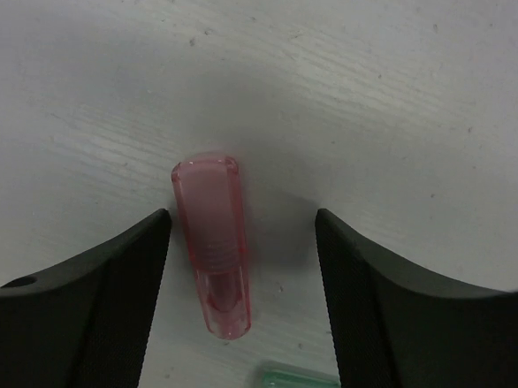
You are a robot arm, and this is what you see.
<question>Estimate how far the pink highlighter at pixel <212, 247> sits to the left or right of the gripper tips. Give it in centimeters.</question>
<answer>left 1 centimeter</answer>
